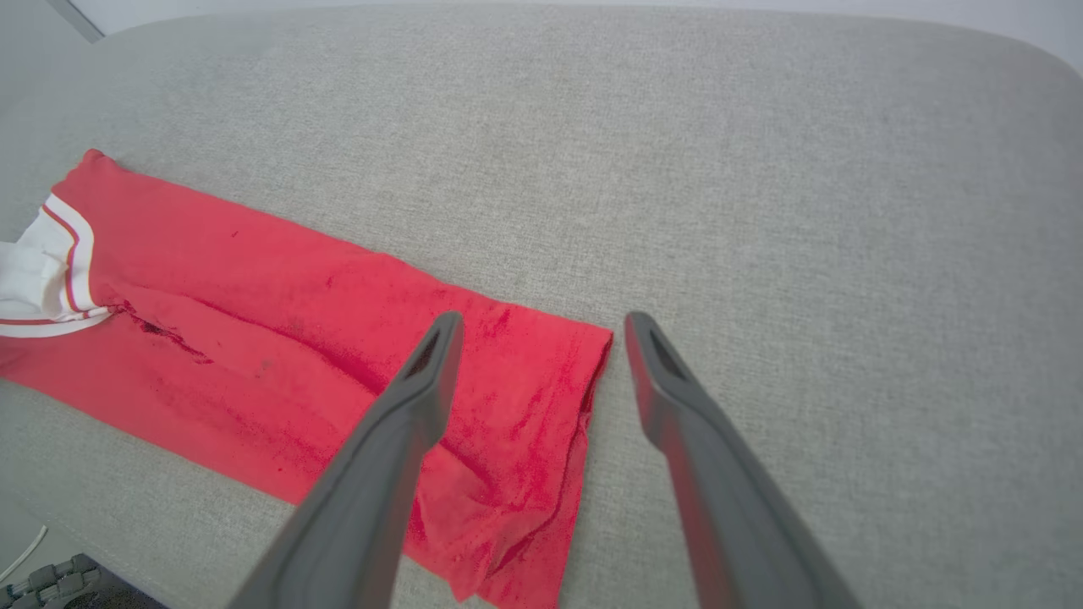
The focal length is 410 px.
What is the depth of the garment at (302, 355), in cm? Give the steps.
Actual size ≈ 13.5 cm
Endpoints: (256, 487), (342, 242)
Size in the image = √((342 − 256)² + (487 − 242)²) = 260 px
Distance = focal length × actual size / size in the image = 410 × 13.5 / 260 = 21.3 cm
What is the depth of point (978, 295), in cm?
19.1
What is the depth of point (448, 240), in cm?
24.1
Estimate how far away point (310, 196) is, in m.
0.28
